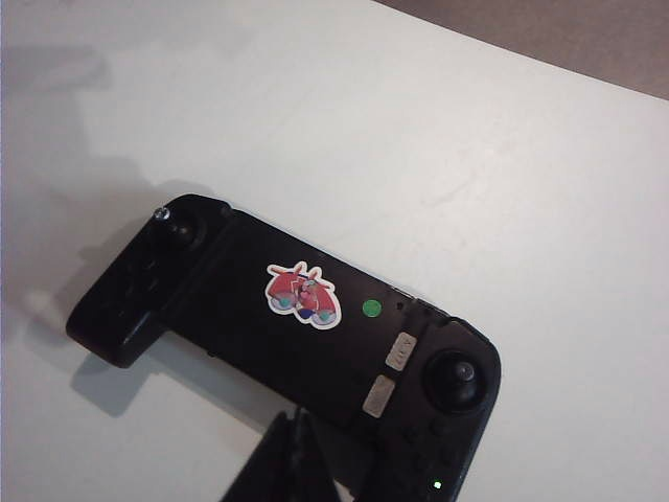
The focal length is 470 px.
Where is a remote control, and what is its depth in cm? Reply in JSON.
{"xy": [294, 325], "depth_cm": 25.4}
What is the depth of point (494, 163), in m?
0.310
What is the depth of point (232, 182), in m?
0.322
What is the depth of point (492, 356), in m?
0.233
